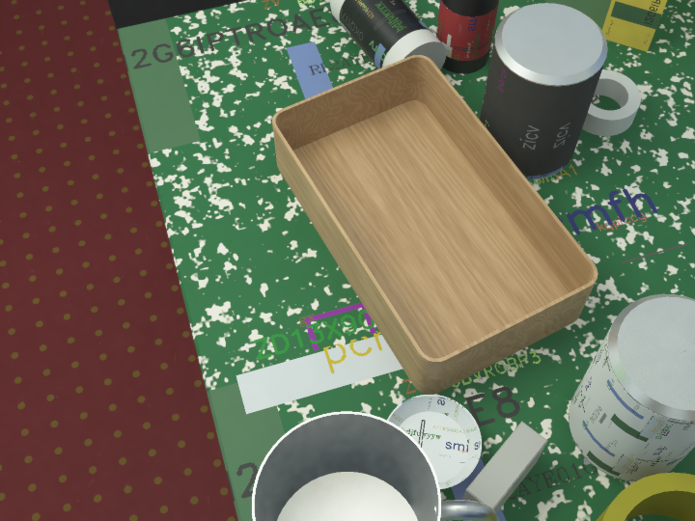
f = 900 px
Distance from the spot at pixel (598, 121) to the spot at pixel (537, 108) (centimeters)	10.2
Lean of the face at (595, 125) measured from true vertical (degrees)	0
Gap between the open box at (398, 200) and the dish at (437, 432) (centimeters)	0.6
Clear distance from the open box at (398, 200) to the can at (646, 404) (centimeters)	3.9
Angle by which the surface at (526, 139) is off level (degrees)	90
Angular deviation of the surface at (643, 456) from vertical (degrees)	0
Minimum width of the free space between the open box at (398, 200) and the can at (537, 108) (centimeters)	0.9
